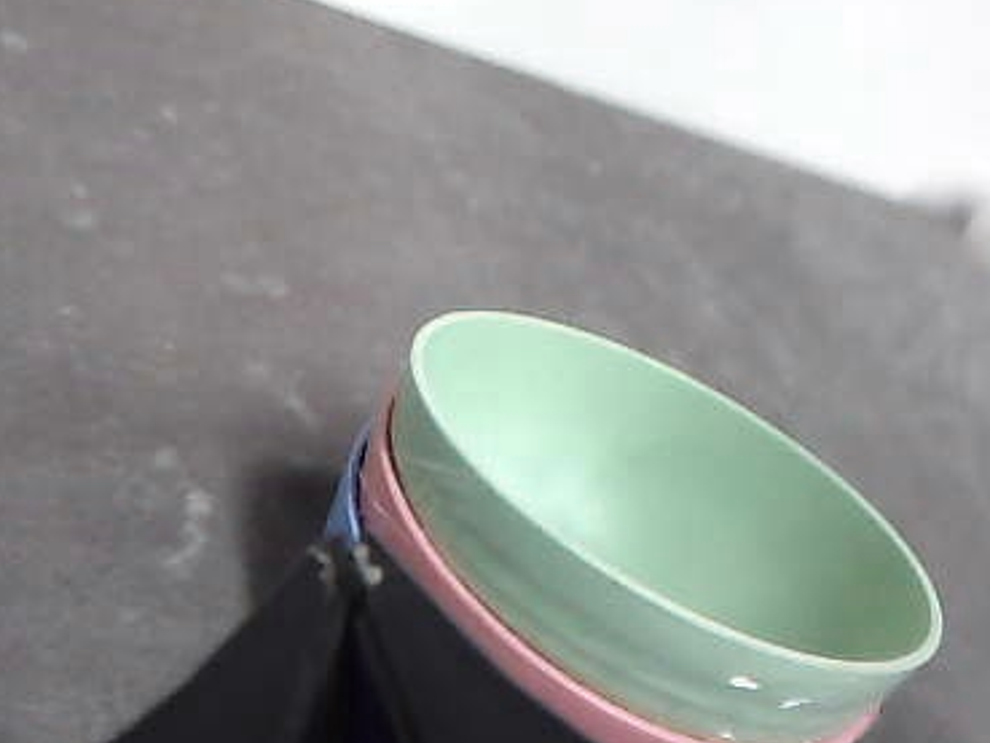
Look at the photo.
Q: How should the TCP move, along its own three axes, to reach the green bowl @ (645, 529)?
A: 97 millimeters right, 129 millimeters down, 235 millimeters forward
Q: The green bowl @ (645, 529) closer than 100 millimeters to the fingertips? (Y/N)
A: N
